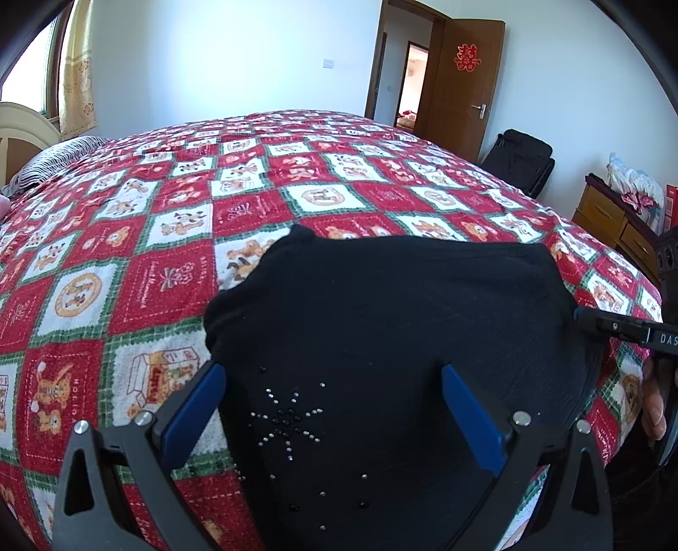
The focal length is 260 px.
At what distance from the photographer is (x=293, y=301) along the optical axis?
0.440 feet

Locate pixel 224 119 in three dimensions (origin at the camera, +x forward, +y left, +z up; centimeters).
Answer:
(97.0, 51.0, 81.3)

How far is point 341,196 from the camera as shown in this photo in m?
0.300

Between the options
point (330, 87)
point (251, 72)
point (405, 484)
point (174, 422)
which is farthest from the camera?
point (330, 87)

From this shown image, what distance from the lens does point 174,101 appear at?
1410mm

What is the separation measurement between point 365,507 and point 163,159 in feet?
2.021

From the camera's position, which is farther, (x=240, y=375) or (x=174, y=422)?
(x=240, y=375)

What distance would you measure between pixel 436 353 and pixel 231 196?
0.292 metres

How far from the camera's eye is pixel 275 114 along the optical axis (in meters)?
1.094

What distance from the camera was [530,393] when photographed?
0.109 meters

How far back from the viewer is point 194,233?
22.7 cm

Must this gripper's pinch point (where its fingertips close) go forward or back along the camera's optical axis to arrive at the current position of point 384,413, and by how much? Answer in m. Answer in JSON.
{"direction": "back", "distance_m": 0.027}

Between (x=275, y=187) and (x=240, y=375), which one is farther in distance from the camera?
(x=275, y=187)

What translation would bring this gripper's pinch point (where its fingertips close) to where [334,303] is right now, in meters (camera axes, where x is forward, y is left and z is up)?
(0.005, -0.002, 0.027)

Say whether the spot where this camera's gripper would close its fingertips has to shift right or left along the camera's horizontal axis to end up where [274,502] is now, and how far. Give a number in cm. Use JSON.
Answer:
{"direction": "left", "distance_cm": 2.3}

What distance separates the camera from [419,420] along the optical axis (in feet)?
0.332

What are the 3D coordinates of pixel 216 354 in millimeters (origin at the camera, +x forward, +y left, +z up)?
(118, 57, -33)

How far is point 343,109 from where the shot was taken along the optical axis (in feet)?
6.618

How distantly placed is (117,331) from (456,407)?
0.656 feet

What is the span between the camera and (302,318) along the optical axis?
0.130 meters

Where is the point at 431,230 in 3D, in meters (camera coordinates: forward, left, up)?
(0.262, -0.109, 0.063)

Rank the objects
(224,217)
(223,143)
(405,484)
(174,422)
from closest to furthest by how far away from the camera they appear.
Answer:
(174,422) → (405,484) → (224,217) → (223,143)

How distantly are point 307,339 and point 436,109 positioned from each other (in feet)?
9.971

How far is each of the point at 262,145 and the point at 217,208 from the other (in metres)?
0.298

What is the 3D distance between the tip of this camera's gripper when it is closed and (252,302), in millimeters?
50

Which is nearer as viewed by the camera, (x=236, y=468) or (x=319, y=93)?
(x=236, y=468)

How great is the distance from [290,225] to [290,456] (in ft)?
0.658
